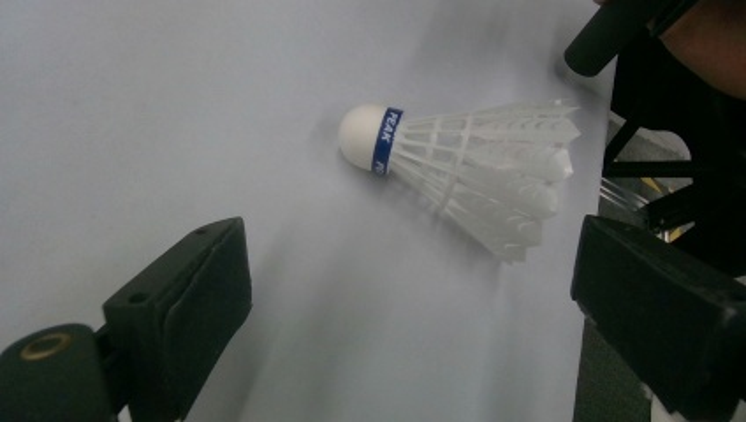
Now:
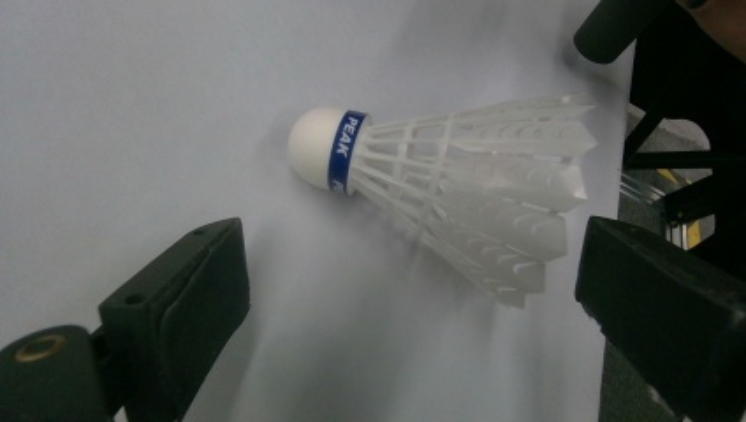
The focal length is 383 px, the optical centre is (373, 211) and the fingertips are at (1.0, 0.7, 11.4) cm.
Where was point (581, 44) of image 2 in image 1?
[570, 60]
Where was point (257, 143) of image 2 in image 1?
[309, 132]
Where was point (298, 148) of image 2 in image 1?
[348, 135]
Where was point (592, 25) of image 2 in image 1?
[579, 44]
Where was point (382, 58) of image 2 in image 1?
[406, 66]
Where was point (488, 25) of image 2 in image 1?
[492, 39]
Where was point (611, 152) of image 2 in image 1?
[594, 149]
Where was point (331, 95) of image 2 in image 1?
[366, 95]
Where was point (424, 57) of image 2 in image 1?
[441, 65]
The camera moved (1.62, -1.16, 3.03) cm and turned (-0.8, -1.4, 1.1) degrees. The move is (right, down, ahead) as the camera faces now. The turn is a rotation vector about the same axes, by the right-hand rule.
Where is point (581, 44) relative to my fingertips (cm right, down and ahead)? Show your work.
In image 1: (570, 60)
Lens distortion: small
Without the rotation = (570, 60) rotated by (0.8, 1.4, -1.1) degrees = (580, 48)
Shift in y = 48 - 44 = 4 px, too small to triangulate
Depth: about 19.0 cm
Right of the camera = (x - centre x) * depth / focal length = (581 - 373) * 19.0 / 383 = 10.3 cm
Down from the camera = (y - centre y) * depth / focal length = (44 - 211) * 19.0 / 383 = -8.3 cm
From the fingertips = (right, down, depth) - fingertips = (10.3, -8.3, 19.0) - (1.0, 0.7, 11.4) = (9.3, -9.0, 7.6) cm
If I closed now, would that point be between the fingertips? no
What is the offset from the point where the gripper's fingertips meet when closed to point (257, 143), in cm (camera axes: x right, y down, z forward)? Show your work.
In image 1: (309, 132)
Lens distortion: small
Without the rotation = (309, 132) rotated by (0.8, 1.4, -1.1) degrees = (317, 128)
Shift in x = 317 - 257 = 60 px
Pixels from centre = 317 - 373 = -56 px
Depth = (focal length * move right - pixels from centre * move ahead) / shift = (383 * 1.62 - (-56) * 3.03) / 60 = (620.46 - (-169.68)) / 60 = 790.14 / 60 = 13.2 cm
Right of the camera = (x - centre x) * depth / focal length = (257 - 373) * 13.2 / 383 = -4.0 cm
Down from the camera = (y - centre y) * depth / focal length = (143 - 211) * 13.2 / 383 = -2.3 cm
From the fingertips = (right, down, depth) - fingertips = (-4.0, -2.3, 13.2) - (1.0, 0.7, 11.4) = (-5.0, -3.0, 1.8) cm
If I closed now, would that point be between the fingertips? no
